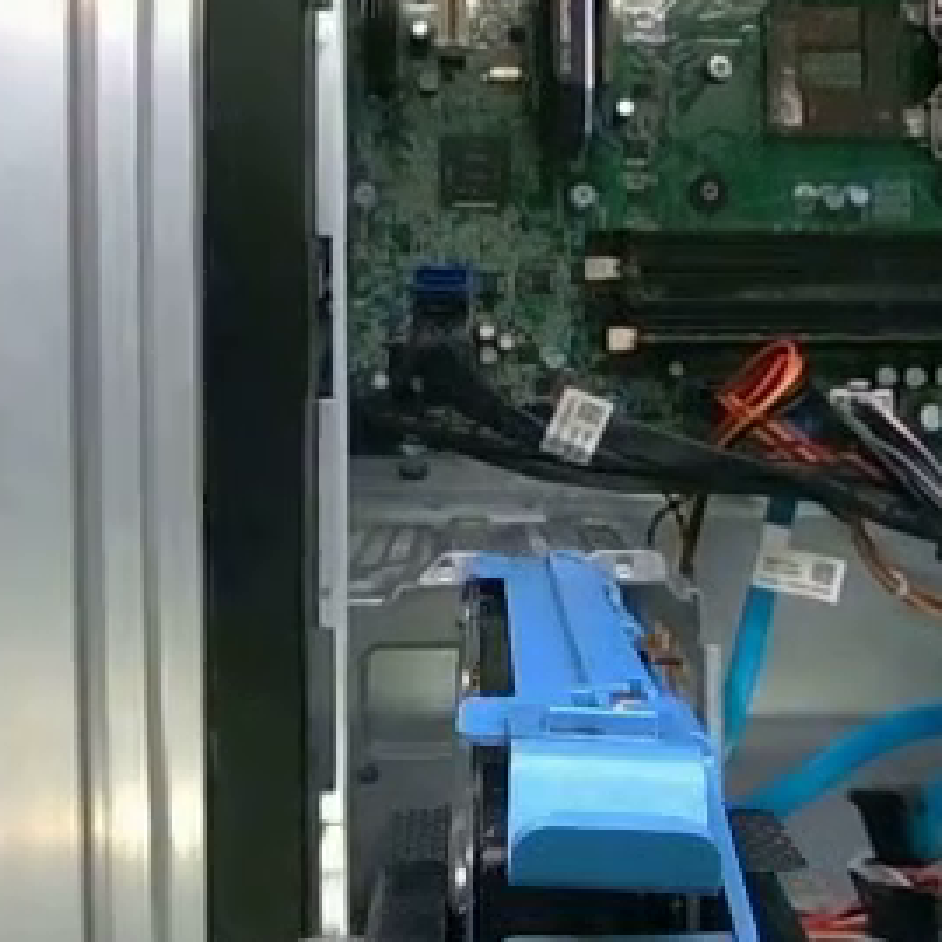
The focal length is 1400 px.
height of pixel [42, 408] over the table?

0.0 cm

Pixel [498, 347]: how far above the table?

2.0 cm

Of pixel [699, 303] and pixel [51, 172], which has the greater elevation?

Pixel [699, 303]

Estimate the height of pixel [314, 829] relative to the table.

16.8 cm

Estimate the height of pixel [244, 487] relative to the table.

17.2 cm

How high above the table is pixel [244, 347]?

17.3 cm

